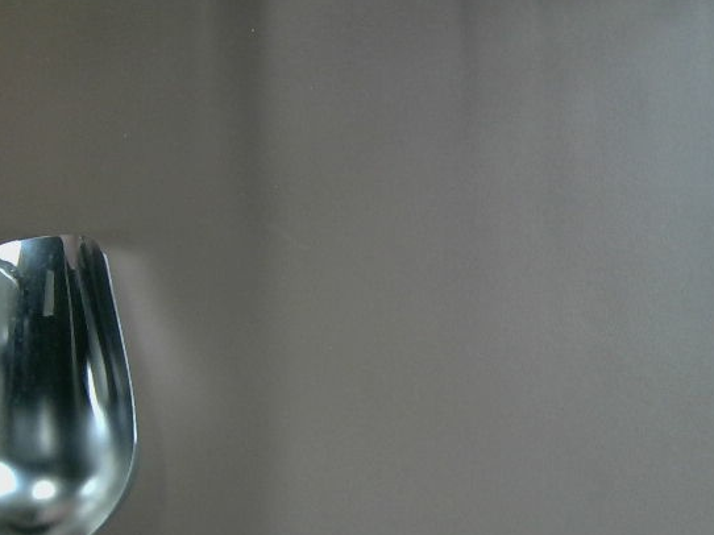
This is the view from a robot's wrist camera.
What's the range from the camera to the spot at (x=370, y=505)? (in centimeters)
about 29.3 cm

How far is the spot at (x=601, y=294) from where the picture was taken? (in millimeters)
about 294 mm

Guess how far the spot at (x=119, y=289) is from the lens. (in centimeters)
about 29.9 cm

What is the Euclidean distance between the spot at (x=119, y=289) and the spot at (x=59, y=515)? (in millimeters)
about 104 mm

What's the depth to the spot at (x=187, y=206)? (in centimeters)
about 29.9 cm

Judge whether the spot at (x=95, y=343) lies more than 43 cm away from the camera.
no

